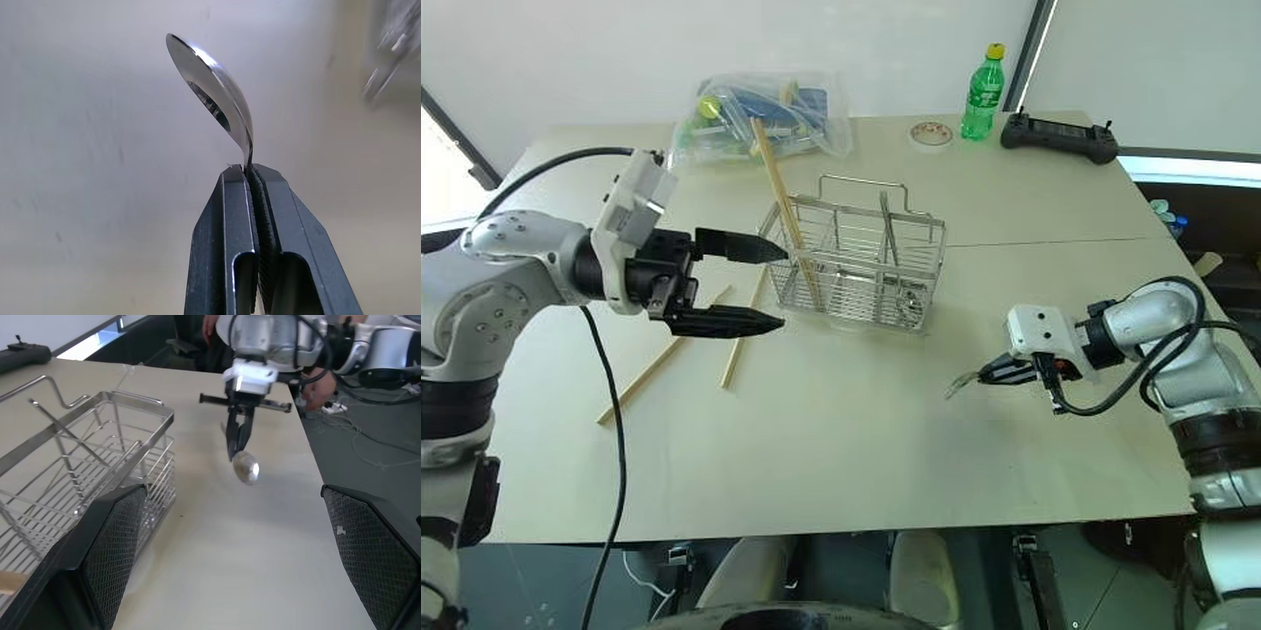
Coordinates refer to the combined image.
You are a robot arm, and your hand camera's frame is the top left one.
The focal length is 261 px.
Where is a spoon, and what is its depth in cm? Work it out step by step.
Position in the image: (214, 92)
Edges: (181, 39), (252, 144)
Apparent size = √((252 − 181)² + (144 − 39)²) = 127 px
Real size ≈ 4.4 cm
Distance = focal length × real size ÷ apparent size = 261 × 4.4 ÷ 127 = 9.0 cm
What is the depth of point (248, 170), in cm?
8.9
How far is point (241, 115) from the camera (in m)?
0.081
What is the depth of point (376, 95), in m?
0.146
